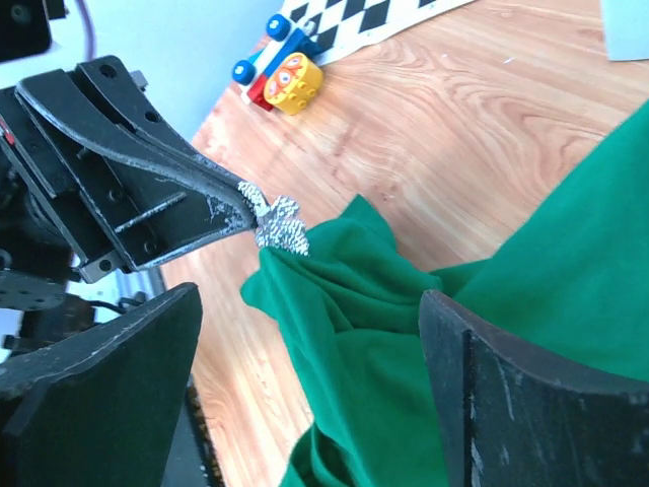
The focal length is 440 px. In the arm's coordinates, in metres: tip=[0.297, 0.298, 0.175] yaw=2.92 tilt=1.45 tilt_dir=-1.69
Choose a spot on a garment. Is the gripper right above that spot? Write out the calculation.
Garment: at (622, 281)
Spot straight below the gripper: (495, 377)
Error right in the picture ~ 0.078 m
Error up in the picture ~ 0.033 m
Picture right, in the arm's axes = (cos(yaw), sin(yaw)) = (cos(2.92), sin(2.92)) = (-0.976, 0.220)
Picture up, in the arm's axes = (-sin(yaw), cos(yaw)) = (-0.220, -0.976)
Move = error right * picture right + error up * picture up = 0.078 * (-0.976, 0.220) + 0.033 * (-0.220, -0.976) = (-0.083, -0.015) m
Target = tip + move = (0.297, 0.298) + (-0.083, -0.015) = (0.214, 0.283) m
Length of the move = sqrt((-0.083)**2 + (-0.015)**2) = 0.084 m
Lined up (within 0.02 m)? 0.084 >= 0.02, so no
